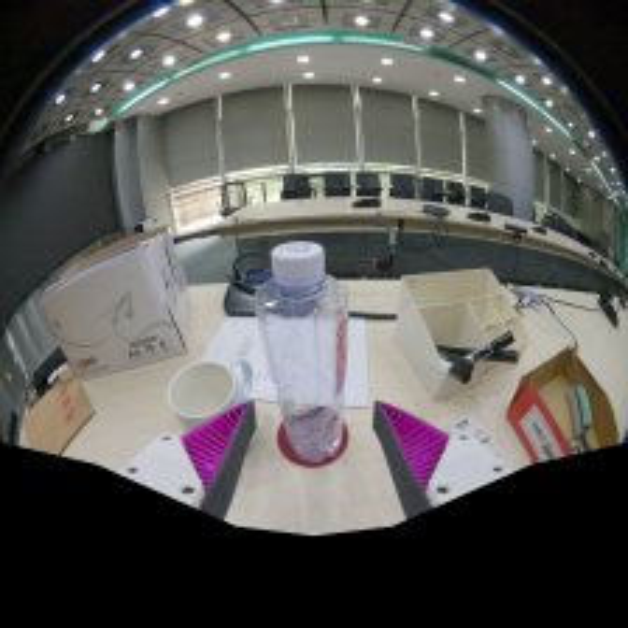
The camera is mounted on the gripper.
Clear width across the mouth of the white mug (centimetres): 7.8 cm
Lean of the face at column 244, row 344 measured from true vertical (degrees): 89 deg
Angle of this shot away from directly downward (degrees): 57 deg
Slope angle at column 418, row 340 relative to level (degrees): 88 deg
